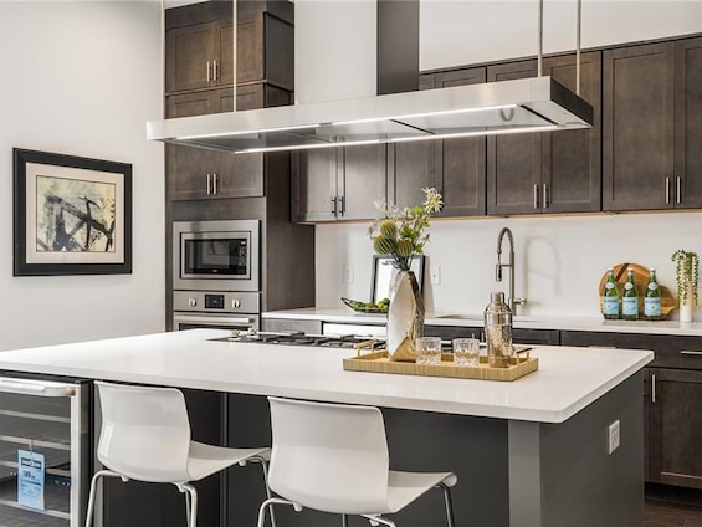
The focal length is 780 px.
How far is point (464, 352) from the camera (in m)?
2.455
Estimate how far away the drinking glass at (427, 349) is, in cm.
251.5
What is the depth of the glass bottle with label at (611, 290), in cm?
441.4
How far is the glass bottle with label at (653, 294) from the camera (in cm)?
433.6
